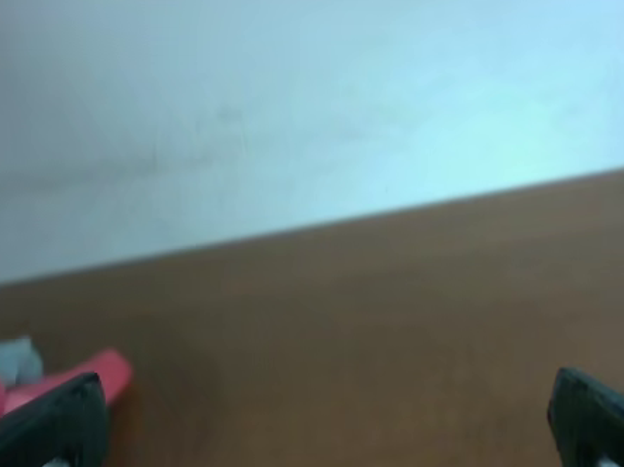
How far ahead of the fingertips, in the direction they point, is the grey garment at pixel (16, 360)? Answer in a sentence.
I'd say 8.3 in.
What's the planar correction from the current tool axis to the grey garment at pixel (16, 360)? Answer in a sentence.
Move the gripper 10.0 in left and 7.1 in down.
